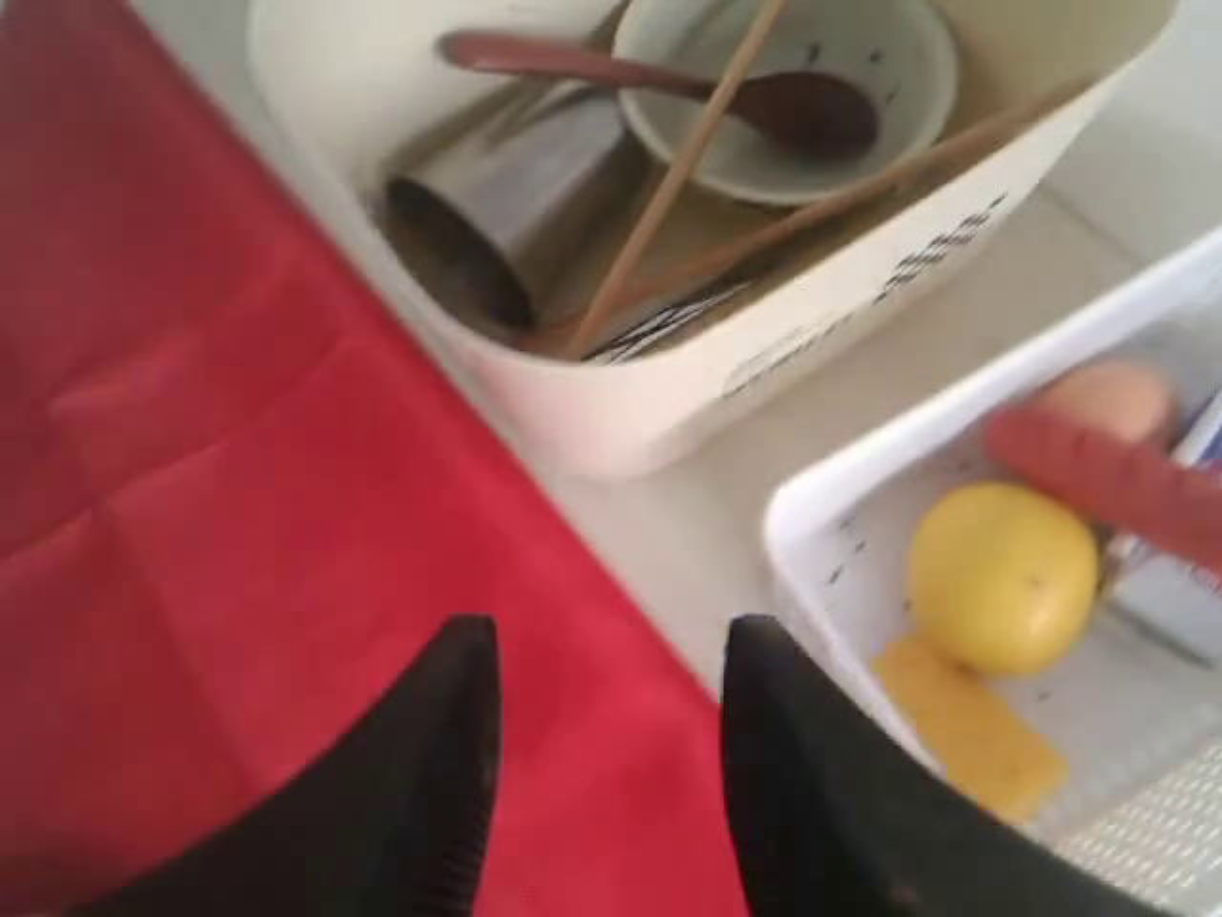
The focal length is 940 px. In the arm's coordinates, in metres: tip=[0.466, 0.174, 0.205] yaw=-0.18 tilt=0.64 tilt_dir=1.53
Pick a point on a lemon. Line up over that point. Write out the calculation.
Lemon: at (1003, 564)
Where the gripper would land: (660, 689)
Error right in the picture ≈ 0.106 m
Error up in the picture ≈ 0.039 m
Picture right, in the arm's axes = (cos(yaw), sin(yaw)) = (cos(-0.18), sin(-0.18)) = (0.984, -0.179)
Picture up, in the arm's axes = (-sin(yaw), cos(yaw)) = (0.179, 0.984)
Move = error right × picture right + error up × picture up = 0.106 × (0.984, -0.179) + 0.039 × (0.179, 0.984) = (0.111, 0.019) m
Target = tip + move = (0.466, 0.174) + (0.111, 0.019) = (0.577, 0.193) m
Length of the move = √(0.111² + 0.019²) = 0.113 m
Already lined up (within 0.02 m)? 0.113 ≥ 0.02, so no
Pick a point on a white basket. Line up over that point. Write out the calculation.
White basket: at (1131, 715)
Where the gripper would land: (660, 689)
Error right in the picture ≈ 0.159 m
Error up in the picture ≈ -0.006 m
Picture right, in the arm's axes = (cos(yaw), sin(yaw)) = (cos(-0.18), sin(-0.18)) = (0.984, -0.179)
Picture up, in the arm's axes = (-sin(yaw), cos(yaw)) = (0.179, 0.984)
Move = error right × picture right + error up × picture up = 0.159 × (0.984, -0.179) + (-0.006) × (0.179, 0.984) = (0.155, -0.034) m
Target = tip + move = (0.466, 0.174) + (0.155, -0.034) = (0.621, 0.140) m
Length of the move = √(0.155² + (-0.034)²) = 0.159 m
Already lined up (within 0.02 m)? 0.159 ≥ 0.02, so no
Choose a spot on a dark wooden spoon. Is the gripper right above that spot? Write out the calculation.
Dark wooden spoon: at (812, 113)
Where the gripper would land: (660, 689)
Error right in the picture ≈ 0.061 m
Error up in the picture ≈ 0.225 m
Picture right, in the arm's axes = (cos(yaw), sin(yaw)) = (cos(-0.18), sin(-0.18)) = (0.984, -0.179)
Picture up, in the arm's axes = (-sin(yaw), cos(yaw)) = (0.179, 0.984)
Move = error right × picture right + error up × picture up = 0.061 × (0.984, -0.179) + 0.225 × (0.179, 0.984) = (0.100, 0.210) m
Target = tip + move = (0.466, 0.174) + (0.100, 0.210) = (0.566, 0.384) m
Length of the move = √(0.100² + 0.210²) = 0.233 m
Lined up (within 0.02 m)? 0.233 ≥ 0.02, so no
